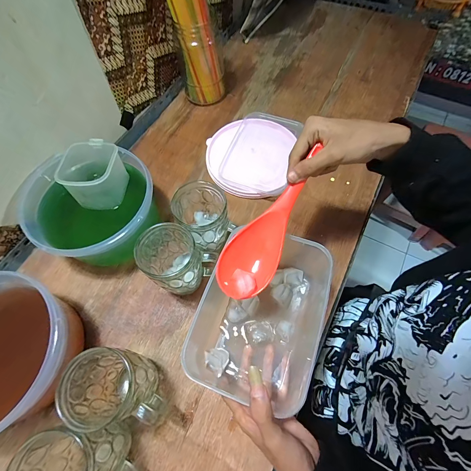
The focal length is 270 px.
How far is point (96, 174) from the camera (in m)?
0.380
